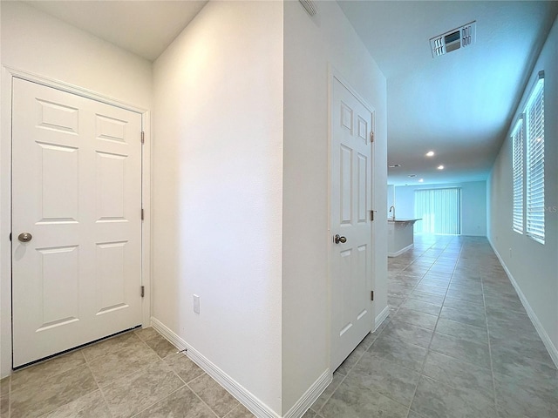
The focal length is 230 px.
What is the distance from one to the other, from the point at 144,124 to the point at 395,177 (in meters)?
9.23

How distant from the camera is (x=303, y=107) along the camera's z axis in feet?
4.28

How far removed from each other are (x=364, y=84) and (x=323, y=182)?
1.16 meters

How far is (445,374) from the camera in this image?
159 centimetres

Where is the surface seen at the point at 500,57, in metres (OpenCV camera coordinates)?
(2.08, -1.42, 2.18)

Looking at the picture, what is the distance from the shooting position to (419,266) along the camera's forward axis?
4.71 m

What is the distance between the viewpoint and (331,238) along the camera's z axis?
151cm

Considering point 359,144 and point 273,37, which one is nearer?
point 273,37

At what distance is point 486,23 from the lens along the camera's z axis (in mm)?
1764

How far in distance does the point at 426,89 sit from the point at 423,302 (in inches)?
101

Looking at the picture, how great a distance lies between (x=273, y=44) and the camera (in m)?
1.22

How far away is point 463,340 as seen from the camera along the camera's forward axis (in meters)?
2.02

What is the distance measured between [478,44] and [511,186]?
3.42 m

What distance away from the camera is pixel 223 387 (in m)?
1.48

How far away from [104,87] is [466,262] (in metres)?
6.78

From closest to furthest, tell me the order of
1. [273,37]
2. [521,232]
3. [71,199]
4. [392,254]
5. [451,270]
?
[273,37] < [71,199] < [521,232] < [451,270] < [392,254]

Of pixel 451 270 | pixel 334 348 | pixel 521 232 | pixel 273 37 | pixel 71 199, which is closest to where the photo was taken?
pixel 273 37

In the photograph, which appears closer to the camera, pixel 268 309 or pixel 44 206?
pixel 268 309

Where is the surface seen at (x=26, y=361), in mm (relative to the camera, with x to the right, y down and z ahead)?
(-1820, 1103, 1676)

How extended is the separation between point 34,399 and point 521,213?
5279 millimetres

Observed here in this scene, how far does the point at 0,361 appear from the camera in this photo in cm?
156

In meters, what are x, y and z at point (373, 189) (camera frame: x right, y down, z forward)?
(0.88, -0.18, 2.15)

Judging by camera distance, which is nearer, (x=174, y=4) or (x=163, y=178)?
(x=174, y=4)
